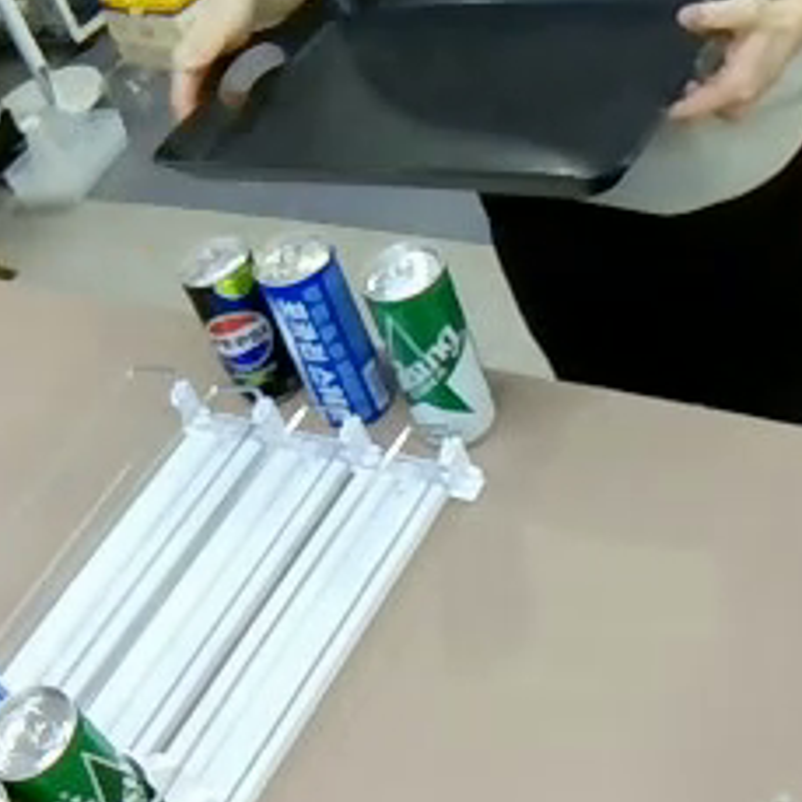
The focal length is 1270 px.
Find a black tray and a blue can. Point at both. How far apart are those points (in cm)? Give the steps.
Black tray: pixel (478, 78), depth ≈ 81.2 cm
Blue can: pixel (299, 271), depth ≈ 76.8 cm
Difference in the image plane ≈ 17.4 cm
Depth difference = 81.2 - 76.8 = 4.4 cm
Straight-line distance = √(difference in the image plane² + depth difference²) = √(17.4² + 4.4²) = 17.9 cm
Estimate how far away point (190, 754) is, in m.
0.69
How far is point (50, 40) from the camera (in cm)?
365.9
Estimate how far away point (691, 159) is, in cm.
97.9
